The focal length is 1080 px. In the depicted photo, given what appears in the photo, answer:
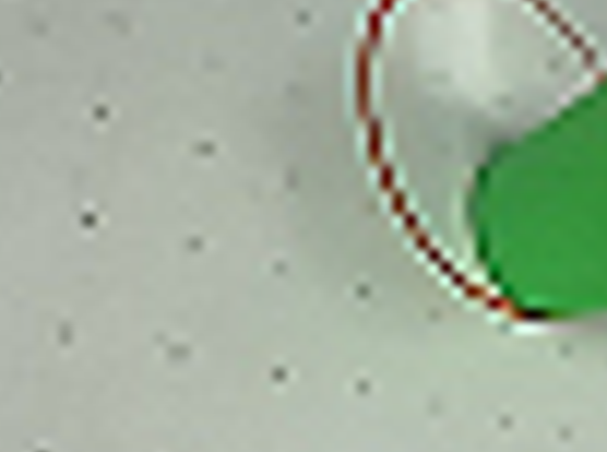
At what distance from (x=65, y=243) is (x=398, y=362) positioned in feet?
0.304

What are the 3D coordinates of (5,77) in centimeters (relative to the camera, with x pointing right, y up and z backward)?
(-6.4, 3.4, -25.9)

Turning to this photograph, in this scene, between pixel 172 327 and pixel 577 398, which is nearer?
pixel 172 327

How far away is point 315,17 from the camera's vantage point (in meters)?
0.315

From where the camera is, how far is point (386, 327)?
29.8cm

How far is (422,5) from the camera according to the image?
0.343 metres

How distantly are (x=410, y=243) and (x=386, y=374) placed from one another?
39 mm

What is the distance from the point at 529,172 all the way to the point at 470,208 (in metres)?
0.031

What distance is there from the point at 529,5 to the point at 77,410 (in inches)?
8.39

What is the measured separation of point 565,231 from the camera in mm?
292

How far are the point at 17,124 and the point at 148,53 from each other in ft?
0.129

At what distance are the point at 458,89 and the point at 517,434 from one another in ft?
0.355

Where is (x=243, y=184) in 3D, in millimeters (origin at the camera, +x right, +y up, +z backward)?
(-14, 11, -285)

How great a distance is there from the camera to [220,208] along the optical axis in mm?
280

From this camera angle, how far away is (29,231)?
251 mm

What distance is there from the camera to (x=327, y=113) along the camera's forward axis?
308mm

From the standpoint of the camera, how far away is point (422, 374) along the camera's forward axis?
29.9 cm

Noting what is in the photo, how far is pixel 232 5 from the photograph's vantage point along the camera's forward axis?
0.984 feet

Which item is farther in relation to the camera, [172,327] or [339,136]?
[339,136]

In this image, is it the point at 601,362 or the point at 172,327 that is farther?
the point at 601,362

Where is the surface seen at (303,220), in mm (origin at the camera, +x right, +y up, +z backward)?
(1, 2, -293)
